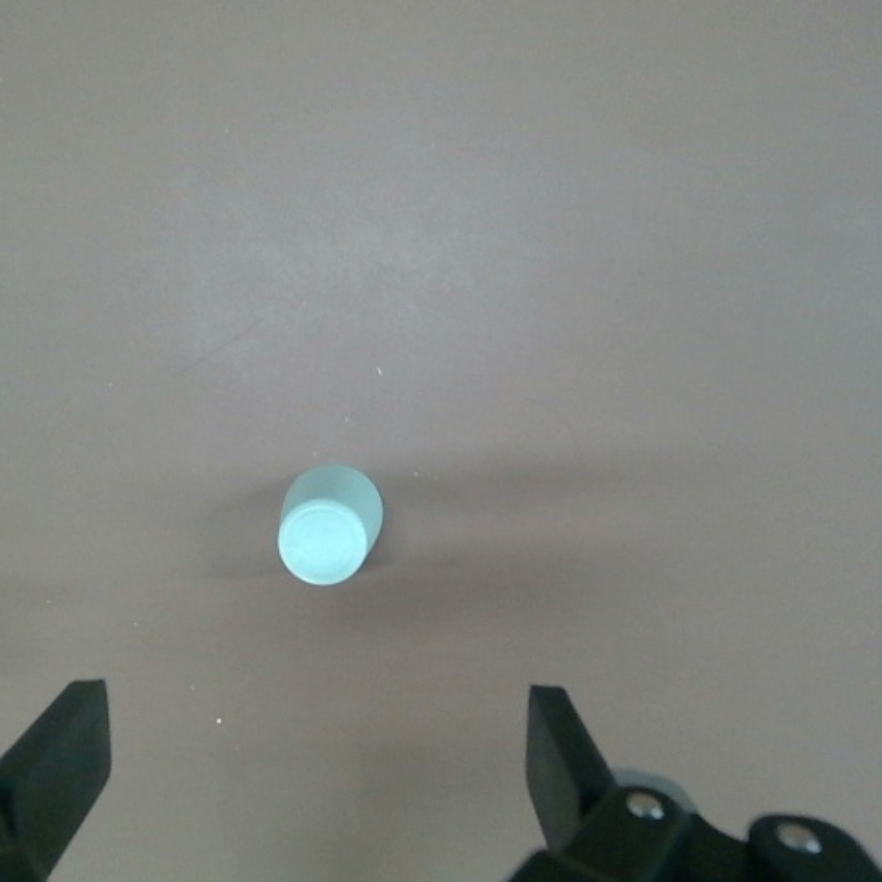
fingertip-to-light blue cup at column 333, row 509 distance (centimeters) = 27.7
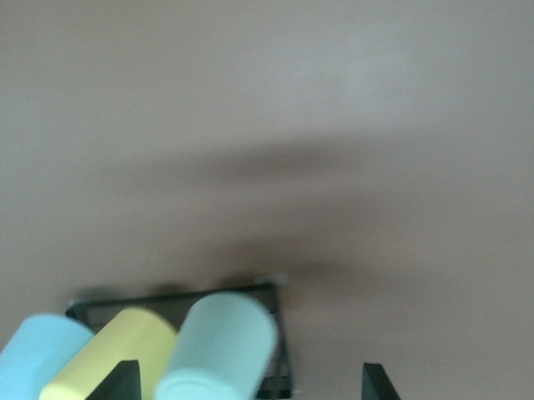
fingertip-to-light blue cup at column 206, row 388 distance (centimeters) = 7.8
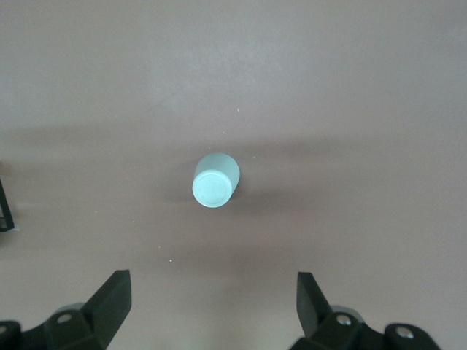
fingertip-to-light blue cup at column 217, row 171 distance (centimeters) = 23.5
